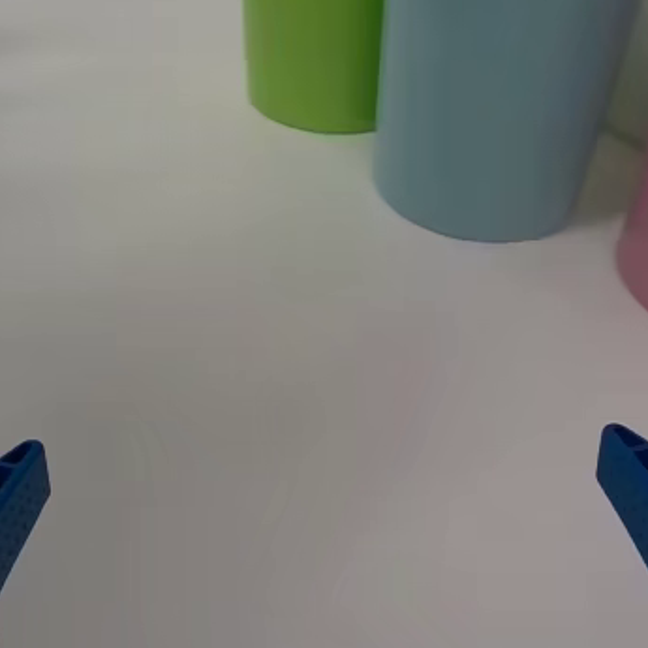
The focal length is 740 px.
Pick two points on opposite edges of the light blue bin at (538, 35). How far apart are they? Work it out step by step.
Actual size ≈ 14.1 cm
Edge pixels: (384, 28), (626, 40)
Size in pixels = √((626 - 384)² + (40 - 28)²) = 242 px
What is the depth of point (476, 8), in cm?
39.6
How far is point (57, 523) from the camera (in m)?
0.316
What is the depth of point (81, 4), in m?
0.796
